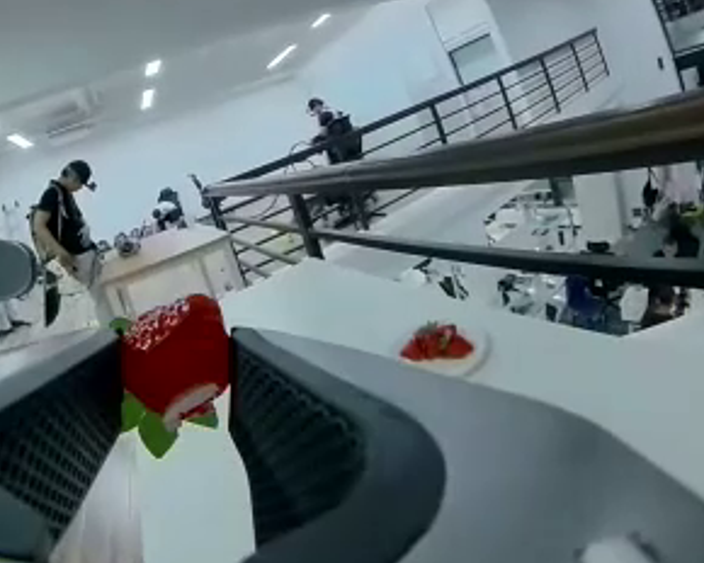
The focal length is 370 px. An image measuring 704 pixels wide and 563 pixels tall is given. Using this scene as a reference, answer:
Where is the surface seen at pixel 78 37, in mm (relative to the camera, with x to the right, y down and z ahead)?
(-1934, -1786, 1770)

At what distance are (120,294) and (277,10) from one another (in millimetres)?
2768

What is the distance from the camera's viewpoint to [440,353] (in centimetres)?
62.2

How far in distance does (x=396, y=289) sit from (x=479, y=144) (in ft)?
1.172

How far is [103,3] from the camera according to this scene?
1.776 meters

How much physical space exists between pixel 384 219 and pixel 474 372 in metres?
3.148

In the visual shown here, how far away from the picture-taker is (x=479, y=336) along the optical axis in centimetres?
64.7

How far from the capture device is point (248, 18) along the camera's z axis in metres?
2.556

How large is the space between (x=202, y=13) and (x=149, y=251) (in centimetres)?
206.8

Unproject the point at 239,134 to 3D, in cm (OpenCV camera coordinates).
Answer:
(-187.9, -256.7, 598.3)

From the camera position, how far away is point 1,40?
1.388 metres

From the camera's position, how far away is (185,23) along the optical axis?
225.5 cm

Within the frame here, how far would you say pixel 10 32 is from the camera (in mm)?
1415

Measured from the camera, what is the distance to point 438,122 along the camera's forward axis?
3946mm

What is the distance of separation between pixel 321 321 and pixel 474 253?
362 millimetres

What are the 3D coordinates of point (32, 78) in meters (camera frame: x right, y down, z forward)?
(-2.245, -1.396, 1.661)

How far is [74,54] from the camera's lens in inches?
70.76
